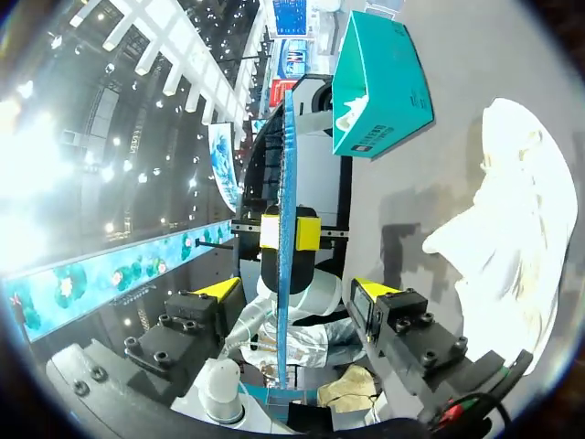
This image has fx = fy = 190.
Q: From the camera's point of view, how much farther is the spot at (220, 210) than the spot at (391, 286)? Roughly is fine.
A: Approximately 21 feet.
Q: From the camera's point of view, how much farther is the spot at (195, 153) than the spot at (161, 169)? Roughly is fine.
A: Approximately 4 feet.
Q: From the camera's point of view, how much farther is the spot at (277, 96) than the spot at (159, 240)? Roughly is fine.
A: Approximately 4 feet.
Q: Looking at this photo, what's the depth of the spot at (193, 103)? Roughly is fine.
A: The depth is 18 feet.
